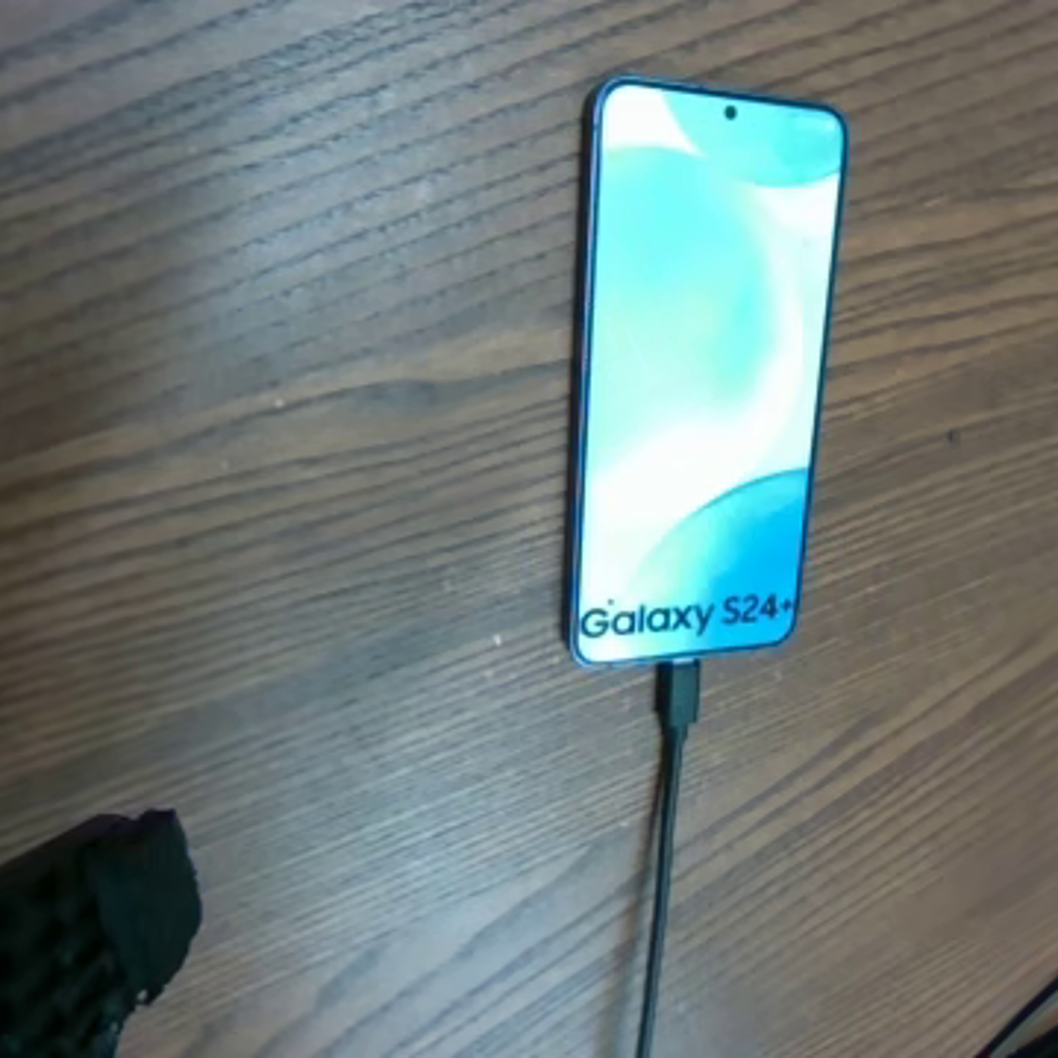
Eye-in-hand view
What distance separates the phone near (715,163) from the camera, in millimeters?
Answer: approx. 249 millimeters
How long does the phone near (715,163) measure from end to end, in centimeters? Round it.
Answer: approx. 16 centimeters
